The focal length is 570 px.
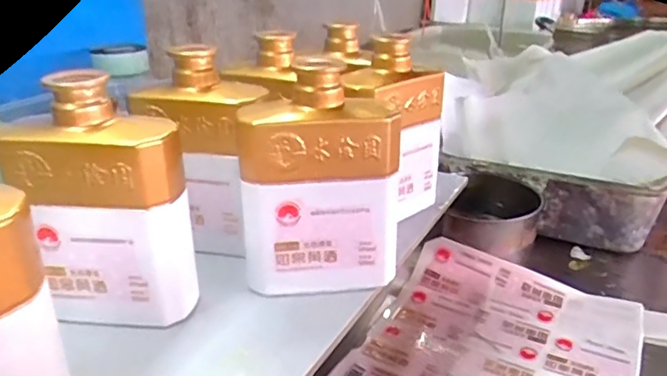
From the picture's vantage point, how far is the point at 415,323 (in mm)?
585

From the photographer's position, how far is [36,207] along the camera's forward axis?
360 mm

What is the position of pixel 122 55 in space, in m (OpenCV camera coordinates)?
(-0.247, -0.155, 0.666)

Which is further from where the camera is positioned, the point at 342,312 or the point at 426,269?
the point at 426,269

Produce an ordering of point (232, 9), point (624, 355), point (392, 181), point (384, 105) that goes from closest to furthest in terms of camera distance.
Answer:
point (392, 181) < point (384, 105) < point (624, 355) < point (232, 9)

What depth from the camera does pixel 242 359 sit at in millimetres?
422

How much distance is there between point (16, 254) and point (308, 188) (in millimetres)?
185

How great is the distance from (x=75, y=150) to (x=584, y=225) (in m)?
0.586

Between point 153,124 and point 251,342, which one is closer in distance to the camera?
point 153,124

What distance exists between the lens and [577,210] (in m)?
0.687

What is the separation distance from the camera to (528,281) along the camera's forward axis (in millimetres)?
620

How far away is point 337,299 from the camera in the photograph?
429mm

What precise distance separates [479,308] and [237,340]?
287 millimetres

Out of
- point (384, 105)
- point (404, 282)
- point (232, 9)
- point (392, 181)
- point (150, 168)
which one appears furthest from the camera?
point (232, 9)

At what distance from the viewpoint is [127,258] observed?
1.202 ft

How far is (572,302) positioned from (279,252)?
0.354 meters

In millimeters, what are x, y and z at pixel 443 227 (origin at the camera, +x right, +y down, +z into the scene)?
(122, 44, 629)

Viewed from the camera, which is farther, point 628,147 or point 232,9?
point 232,9

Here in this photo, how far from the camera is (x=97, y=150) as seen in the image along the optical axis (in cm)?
34.0

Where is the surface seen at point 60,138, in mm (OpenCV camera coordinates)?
(-164, -30, 342)

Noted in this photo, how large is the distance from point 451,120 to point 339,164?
1.752 feet

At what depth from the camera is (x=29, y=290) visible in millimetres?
264

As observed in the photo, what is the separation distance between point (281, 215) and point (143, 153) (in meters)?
0.104
